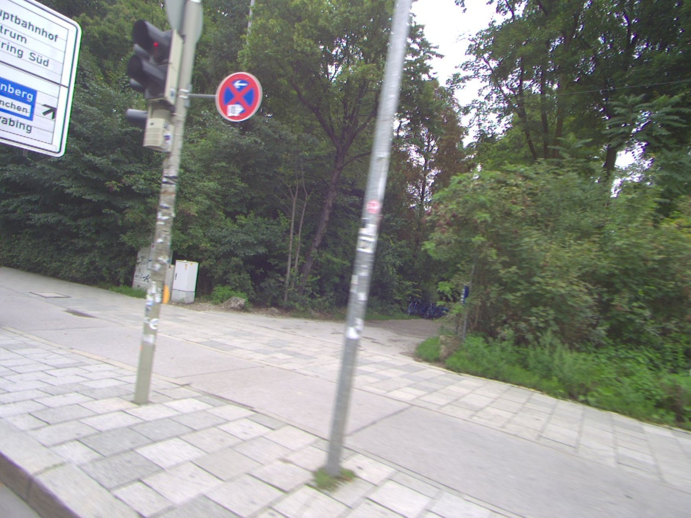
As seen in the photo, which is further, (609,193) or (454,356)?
(609,193)

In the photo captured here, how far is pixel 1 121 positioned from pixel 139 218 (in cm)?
582

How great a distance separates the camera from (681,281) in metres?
7.94

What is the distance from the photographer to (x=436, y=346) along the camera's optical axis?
28.2 ft

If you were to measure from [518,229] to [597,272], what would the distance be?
1.69 metres

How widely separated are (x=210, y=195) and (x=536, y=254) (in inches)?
382

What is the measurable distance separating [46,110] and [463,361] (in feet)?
28.2

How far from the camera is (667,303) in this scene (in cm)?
872

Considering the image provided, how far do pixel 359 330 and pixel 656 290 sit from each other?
21.8ft

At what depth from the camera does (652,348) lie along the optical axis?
310 inches

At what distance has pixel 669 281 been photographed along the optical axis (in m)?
8.46

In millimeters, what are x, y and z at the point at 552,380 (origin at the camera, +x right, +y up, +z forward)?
(3428, -1941, 6984)

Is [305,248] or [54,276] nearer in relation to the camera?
[54,276]

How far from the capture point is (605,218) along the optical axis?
9898 millimetres

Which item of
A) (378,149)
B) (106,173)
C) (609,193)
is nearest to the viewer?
(378,149)

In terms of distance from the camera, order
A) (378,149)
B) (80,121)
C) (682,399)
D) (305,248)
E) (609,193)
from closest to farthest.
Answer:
(378,149) → (682,399) → (609,193) → (80,121) → (305,248)

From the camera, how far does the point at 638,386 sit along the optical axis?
6.61m

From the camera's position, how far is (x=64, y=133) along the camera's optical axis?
7811 mm

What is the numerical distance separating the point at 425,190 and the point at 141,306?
2677 cm

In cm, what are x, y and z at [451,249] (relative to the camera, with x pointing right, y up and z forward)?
(220, 19, 881)

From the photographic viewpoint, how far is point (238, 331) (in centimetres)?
869

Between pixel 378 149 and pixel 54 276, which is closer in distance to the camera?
pixel 378 149

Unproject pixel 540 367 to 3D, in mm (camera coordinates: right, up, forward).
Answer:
(3367, -1808, 7283)
